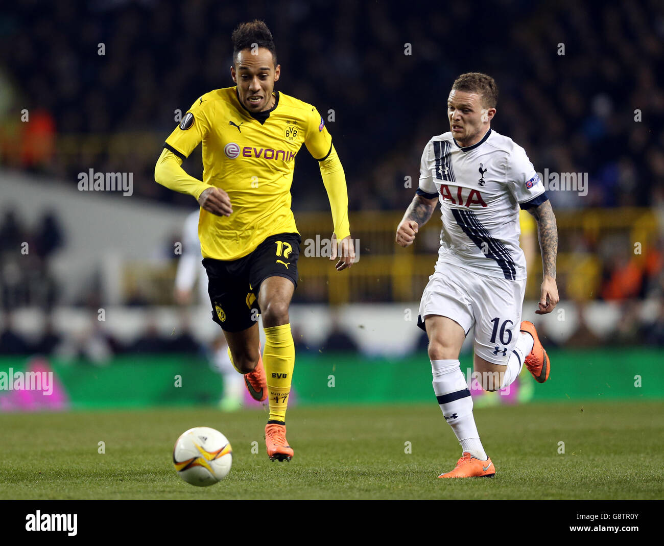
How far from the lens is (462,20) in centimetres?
1977

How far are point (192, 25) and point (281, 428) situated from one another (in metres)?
15.8

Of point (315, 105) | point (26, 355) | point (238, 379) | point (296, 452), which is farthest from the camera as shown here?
point (315, 105)

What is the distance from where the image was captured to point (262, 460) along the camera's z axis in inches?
259

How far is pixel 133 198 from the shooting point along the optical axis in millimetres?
18109

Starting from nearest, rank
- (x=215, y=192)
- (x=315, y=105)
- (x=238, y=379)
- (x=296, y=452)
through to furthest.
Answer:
(x=215, y=192), (x=296, y=452), (x=238, y=379), (x=315, y=105)

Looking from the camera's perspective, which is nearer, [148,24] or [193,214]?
[193,214]

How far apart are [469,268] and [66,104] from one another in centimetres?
1559

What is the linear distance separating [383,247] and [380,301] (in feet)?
3.09

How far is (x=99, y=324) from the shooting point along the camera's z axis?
1543 cm

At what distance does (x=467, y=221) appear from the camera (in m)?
6.06

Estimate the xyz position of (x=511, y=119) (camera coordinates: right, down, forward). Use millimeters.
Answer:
(3288, -2806, 17500)

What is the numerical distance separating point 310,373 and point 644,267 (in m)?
5.37

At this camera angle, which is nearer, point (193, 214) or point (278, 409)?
point (278, 409)

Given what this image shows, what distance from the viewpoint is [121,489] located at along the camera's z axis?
198 inches

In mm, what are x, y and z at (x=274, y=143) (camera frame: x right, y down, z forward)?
(-391, -879, 6500)

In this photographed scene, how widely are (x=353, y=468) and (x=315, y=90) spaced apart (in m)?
13.9

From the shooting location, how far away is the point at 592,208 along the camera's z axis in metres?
15.6

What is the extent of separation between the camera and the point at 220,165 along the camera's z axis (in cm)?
648

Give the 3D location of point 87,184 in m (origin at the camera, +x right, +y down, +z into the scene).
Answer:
(-4.52, -1.64, 17.69)

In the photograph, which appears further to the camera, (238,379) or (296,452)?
(238,379)

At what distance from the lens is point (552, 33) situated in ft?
62.6

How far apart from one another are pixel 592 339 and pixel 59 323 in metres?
8.68
